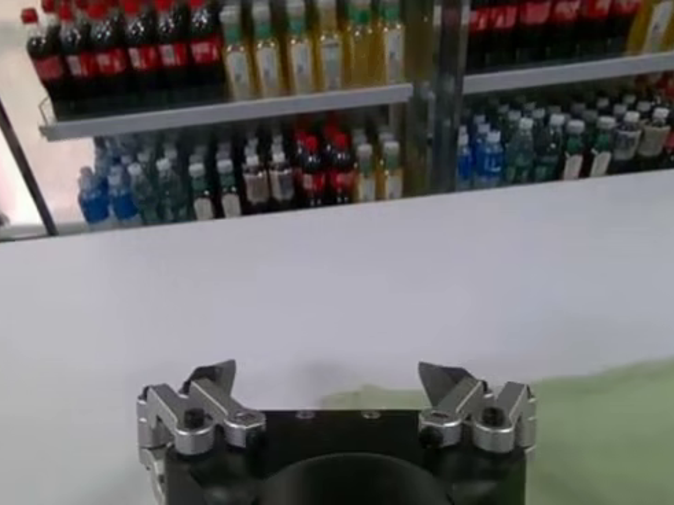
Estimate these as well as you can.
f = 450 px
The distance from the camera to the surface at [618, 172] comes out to 50.6 inches.
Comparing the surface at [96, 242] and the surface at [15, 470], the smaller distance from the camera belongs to the surface at [15, 470].
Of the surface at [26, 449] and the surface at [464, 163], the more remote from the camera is the surface at [464, 163].
